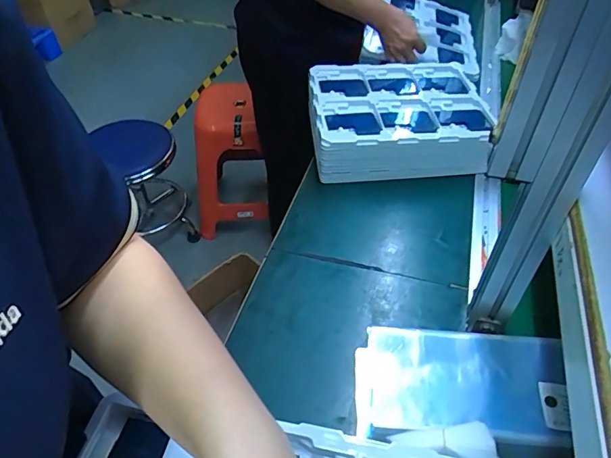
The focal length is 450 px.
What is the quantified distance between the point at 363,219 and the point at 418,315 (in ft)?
0.623

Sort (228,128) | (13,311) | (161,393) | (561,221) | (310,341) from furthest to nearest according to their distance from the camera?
(228,128)
(310,341)
(561,221)
(161,393)
(13,311)

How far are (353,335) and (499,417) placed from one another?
190mm

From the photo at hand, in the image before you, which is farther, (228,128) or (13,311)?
(228,128)

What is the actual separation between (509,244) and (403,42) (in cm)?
62.6

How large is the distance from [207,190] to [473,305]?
1.137m

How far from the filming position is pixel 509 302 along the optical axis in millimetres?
529

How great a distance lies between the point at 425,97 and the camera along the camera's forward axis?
0.872 meters

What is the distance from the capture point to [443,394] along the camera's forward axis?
48.9 centimetres

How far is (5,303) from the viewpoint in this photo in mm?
185

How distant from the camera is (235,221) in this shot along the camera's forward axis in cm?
158.5

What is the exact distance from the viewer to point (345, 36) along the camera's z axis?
100.7 centimetres

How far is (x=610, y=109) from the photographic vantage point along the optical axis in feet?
1.155

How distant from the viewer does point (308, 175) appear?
81.1cm

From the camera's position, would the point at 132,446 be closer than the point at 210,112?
Yes

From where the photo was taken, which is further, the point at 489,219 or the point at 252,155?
the point at 252,155

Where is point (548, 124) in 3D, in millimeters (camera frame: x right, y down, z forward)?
(210, -90, 388)

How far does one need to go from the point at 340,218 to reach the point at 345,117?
7.83 inches

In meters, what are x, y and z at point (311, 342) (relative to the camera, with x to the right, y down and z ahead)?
(0.007, 0.147, 0.582)

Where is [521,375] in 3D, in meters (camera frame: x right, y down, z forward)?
(0.238, 0.162, 0.495)

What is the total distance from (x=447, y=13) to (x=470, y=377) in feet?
3.536

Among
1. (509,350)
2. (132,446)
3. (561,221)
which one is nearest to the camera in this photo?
(132,446)

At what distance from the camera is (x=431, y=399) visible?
18.81 inches
